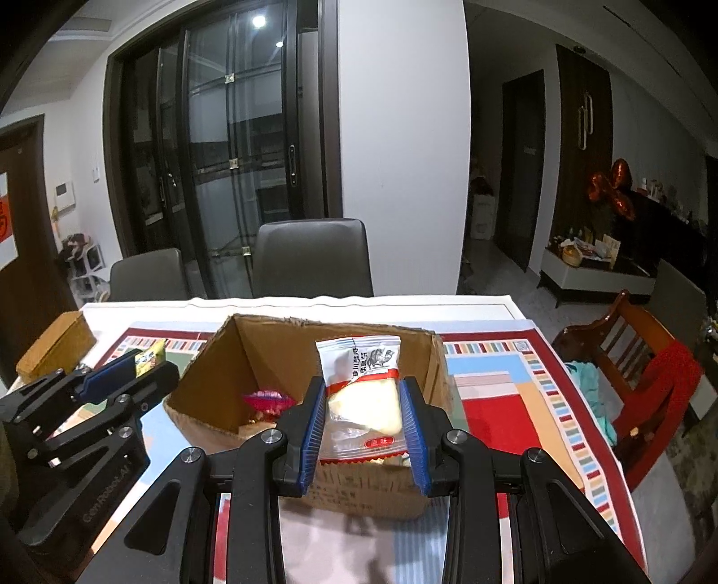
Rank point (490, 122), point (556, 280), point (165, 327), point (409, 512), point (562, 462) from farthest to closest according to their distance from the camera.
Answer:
point (490, 122)
point (556, 280)
point (165, 327)
point (562, 462)
point (409, 512)

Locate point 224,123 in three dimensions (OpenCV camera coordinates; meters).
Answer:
(-0.721, -0.967, 1.069)

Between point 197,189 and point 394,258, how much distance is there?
118.3 cm

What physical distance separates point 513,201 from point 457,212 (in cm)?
197.3

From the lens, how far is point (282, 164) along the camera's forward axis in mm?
1208

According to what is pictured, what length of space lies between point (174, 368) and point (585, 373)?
0.793m

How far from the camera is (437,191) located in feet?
3.805

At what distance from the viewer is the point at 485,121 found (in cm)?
267.9

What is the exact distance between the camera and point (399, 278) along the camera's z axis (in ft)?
4.608

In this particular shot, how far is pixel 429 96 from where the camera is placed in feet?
3.019

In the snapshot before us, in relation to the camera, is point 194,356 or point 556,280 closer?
point 194,356

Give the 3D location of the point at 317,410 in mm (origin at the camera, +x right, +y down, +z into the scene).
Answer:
(-16, 35, 91)

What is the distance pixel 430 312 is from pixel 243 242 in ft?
4.151

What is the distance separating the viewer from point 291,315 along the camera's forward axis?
57.1cm

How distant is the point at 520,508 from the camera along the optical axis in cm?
5.2

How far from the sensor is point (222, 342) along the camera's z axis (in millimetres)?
274

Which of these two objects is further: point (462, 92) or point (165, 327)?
point (462, 92)

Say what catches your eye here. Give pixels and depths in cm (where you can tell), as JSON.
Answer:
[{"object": "clear-and-white snack packet", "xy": [361, 395]}, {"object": "woven brown box", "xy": [56, 346]}, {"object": "pink-red wrapped sweet", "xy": [268, 400], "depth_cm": 30.1}]
